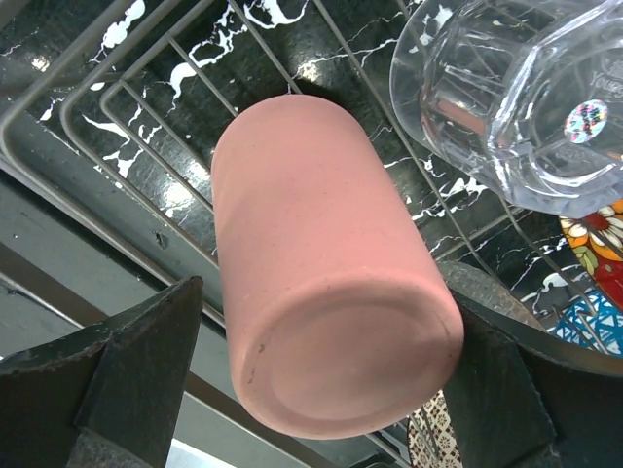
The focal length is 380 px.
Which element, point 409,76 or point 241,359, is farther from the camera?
point 409,76

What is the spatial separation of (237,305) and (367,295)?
1.37 inches

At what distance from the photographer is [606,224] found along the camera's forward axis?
23.2 centimetres

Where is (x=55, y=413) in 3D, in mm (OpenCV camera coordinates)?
(-45, 31, 66)

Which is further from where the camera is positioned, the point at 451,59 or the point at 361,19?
the point at 361,19

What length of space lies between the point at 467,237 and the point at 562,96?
0.169 m

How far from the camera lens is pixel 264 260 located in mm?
102

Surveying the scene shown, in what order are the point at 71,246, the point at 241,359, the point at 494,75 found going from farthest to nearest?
the point at 71,246 → the point at 494,75 → the point at 241,359

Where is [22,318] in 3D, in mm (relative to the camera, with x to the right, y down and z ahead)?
(-198, 54, 255)

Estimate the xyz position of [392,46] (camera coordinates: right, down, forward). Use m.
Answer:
(0.041, -0.101, 0.199)

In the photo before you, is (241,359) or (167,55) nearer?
(241,359)

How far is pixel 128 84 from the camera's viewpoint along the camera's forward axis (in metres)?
0.193

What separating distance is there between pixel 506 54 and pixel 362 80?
0.341 feet

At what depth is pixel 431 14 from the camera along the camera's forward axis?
19.3 centimetres

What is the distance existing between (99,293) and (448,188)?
0.243 m

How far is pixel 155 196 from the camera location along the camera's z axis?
0.227 m

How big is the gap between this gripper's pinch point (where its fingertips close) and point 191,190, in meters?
0.116

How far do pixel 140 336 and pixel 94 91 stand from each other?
0.155 m

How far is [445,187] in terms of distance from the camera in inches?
9.73

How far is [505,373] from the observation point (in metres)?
0.085

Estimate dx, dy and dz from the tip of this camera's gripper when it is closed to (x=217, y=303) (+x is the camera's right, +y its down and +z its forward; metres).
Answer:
(-0.069, 0.028, 0.127)

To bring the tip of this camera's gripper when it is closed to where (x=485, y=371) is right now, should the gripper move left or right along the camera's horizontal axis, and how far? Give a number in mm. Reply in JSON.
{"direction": "right", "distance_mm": 44}

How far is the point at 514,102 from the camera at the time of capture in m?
0.111

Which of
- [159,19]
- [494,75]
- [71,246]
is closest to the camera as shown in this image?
[494,75]

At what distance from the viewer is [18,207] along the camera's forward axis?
21.9 cm

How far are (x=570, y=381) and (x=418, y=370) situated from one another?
0.050 meters

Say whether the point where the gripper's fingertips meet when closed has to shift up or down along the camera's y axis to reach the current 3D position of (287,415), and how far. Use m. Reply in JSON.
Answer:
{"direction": "down", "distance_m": 0.031}
